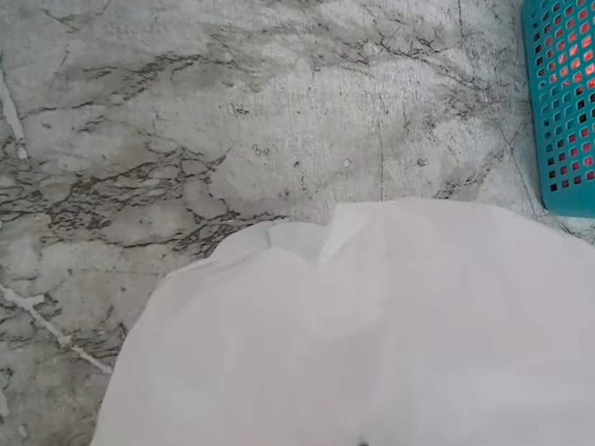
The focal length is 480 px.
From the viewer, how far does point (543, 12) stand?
1.204 feet

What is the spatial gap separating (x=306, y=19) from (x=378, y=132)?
8.3 cm

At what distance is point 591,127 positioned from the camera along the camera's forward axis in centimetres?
31.7

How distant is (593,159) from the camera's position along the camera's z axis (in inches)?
12.46

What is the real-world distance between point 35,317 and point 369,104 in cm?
21.5

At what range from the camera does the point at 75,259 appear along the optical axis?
0.780ft

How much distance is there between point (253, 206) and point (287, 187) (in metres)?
0.024

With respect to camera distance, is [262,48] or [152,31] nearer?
[152,31]

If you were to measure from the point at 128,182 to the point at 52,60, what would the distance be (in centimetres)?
6.3

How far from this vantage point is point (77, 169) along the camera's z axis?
24.3 cm

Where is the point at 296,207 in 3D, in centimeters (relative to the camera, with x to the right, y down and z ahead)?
(0.2, -0.9, 28.6)

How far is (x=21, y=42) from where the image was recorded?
0.785ft

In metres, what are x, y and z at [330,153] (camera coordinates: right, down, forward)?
(0.023, -0.041, 0.300)

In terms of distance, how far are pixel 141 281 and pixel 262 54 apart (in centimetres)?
13.9

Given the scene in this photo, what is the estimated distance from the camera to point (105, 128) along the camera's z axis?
0.818ft

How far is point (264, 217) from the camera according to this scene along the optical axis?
0.910ft

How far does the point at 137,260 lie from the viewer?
248 mm

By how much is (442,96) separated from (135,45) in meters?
0.211

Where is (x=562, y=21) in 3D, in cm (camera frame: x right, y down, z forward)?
(21.0, -14.9, 34.4)
